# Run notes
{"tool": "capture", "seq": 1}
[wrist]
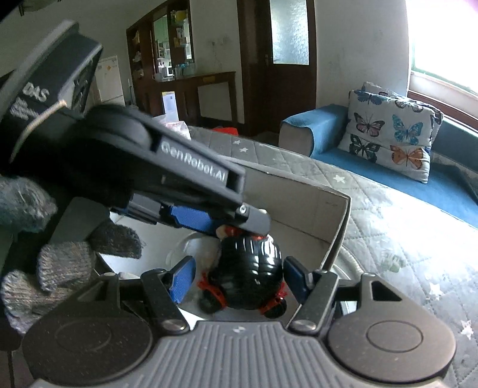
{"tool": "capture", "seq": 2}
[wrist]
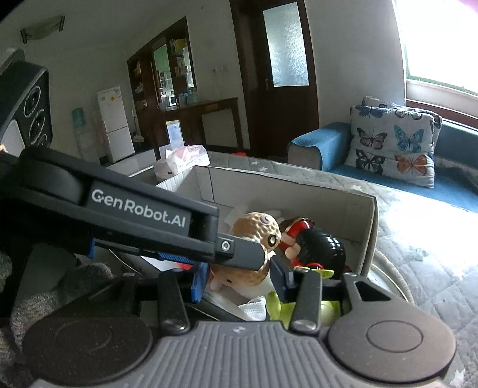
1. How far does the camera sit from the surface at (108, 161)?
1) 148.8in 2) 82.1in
1)
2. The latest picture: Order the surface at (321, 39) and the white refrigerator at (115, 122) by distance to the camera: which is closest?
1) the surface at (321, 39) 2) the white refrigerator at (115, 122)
1)
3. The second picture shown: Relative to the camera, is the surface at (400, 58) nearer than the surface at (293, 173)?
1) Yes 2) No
2)
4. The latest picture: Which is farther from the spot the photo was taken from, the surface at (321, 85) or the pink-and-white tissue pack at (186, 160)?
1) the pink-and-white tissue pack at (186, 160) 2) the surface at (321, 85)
2)
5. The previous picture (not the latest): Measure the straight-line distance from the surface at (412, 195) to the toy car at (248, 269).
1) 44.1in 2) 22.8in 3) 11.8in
1)
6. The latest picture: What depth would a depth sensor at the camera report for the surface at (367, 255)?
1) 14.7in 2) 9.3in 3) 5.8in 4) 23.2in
3)
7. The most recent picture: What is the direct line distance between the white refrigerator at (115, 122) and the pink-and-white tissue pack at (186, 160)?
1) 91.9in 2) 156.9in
2)
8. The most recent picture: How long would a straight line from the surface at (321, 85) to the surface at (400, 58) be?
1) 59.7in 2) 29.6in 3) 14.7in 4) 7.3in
2)
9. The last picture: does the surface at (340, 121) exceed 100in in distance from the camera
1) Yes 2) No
2)
